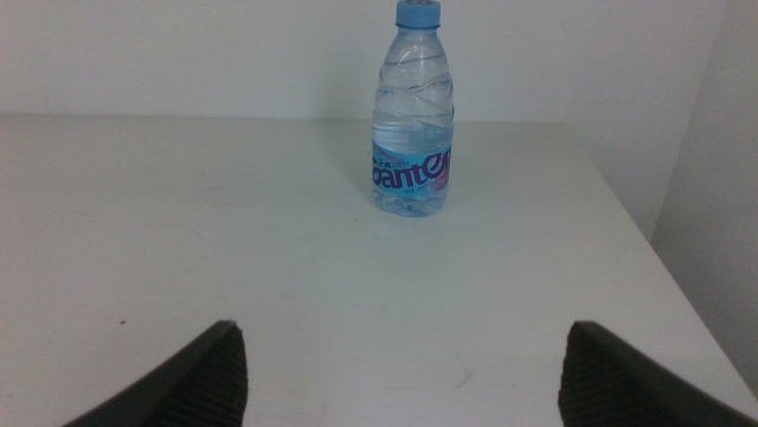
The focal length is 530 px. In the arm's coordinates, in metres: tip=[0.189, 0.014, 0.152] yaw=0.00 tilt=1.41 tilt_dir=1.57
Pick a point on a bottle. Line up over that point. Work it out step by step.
Bottle: at (413, 113)
Spot straight below the gripper: below the picture
Gap right in the picture ≈ 0.020 m
Gap up in the picture ≈ 0.305 m
Picture right, in the arm's axes = (cos(yaw), sin(yaw)) = (cos(0.00), sin(0.00)) = (1.000, 0.000)
Picture up, in the arm's axes = (-sin(yaw), cos(yaw)) = (0.000, 1.000)
Move = gap right · picture right + gap up · picture up = 0.020 · (1.000, 0.000) + 0.305 · (0.000, 1.000) = (0.020, 0.305) m
New position = tip + move = (0.189, 0.014) + (0.020, 0.305) = (0.209, 0.319) m
Distance to move = √(0.020² + 0.305²) = 0.306 m
Already lined up (within 0.02 m)? 0.306 ≥ 0.02, so no
